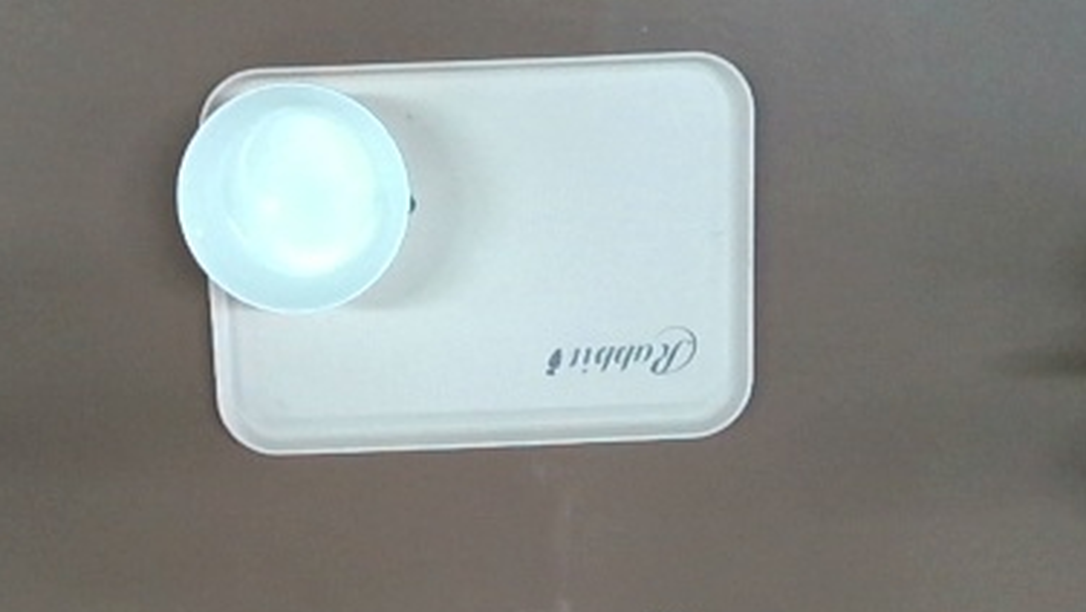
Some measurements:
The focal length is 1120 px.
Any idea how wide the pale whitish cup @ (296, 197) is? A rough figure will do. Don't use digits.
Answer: twelve centimetres
